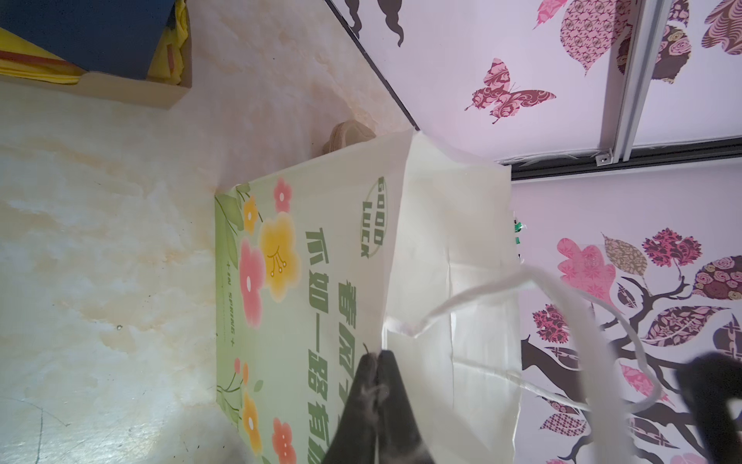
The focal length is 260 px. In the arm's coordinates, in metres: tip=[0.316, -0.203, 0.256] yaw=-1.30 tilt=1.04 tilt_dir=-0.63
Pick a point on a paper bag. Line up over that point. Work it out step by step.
Paper bag: at (307, 294)
Where the gripper would land: (157, 298)
Offset right in the image ≈ 0.021 m
Offset up in the image ≈ 0.018 m
Image right, in the arm's axes = (cos(yaw), sin(yaw)) = (cos(-1.30), sin(-1.30)) = (0.267, -0.964)
Image up, in the arm's axes = (-sin(yaw), cos(yaw)) = (0.964, 0.267)
Move = offset right × image right + offset up × image up = 0.021 × (0.267, -0.964) + 0.018 × (0.964, 0.267) = (0.023, -0.015) m
Goal = tip + move = (0.316, -0.203) + (0.023, -0.015) = (0.339, -0.218) m
Distance to move = √(0.023² + (-0.015)²) = 0.027 m
Already lined up (within 0.02 m)? 0.027 ≥ 0.02, so no
